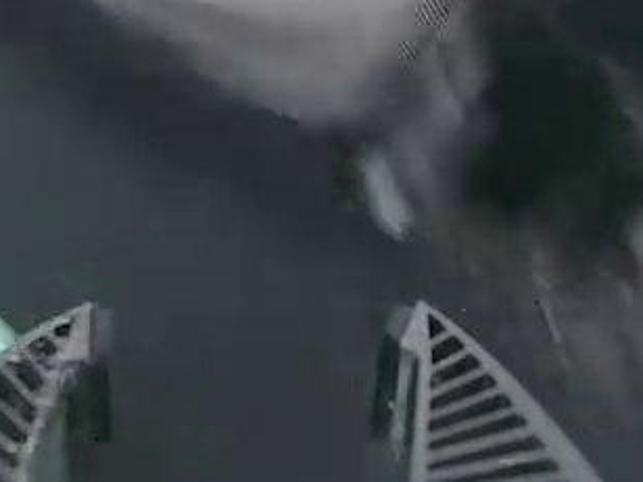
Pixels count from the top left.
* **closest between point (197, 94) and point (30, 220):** point (30, 220)
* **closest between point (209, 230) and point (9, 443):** point (9, 443)
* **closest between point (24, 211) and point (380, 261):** point (24, 211)
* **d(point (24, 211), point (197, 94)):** 126 mm
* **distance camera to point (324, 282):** 440 mm
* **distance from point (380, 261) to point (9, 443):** 369 mm
